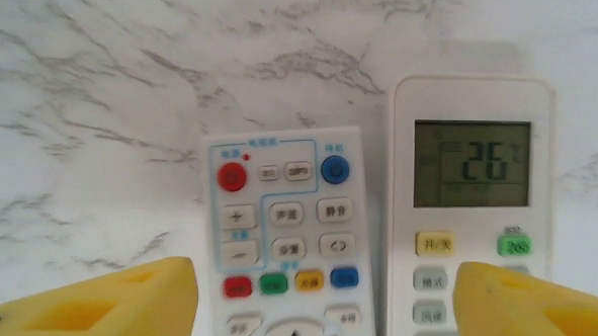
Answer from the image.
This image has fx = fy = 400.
What's the spacing between the jaw tips and the air-conditioner remote at (x=473, y=220)? Use centimeters. Round it.
approx. 5 cm
Is the TV remote at (x=288, y=260) located at the right of the gripper, in this picture? Yes or no?
no
Please report the distance between the lens and the TV remote at (x=288, y=260). Use centimeters. Round it.
approx. 12 cm
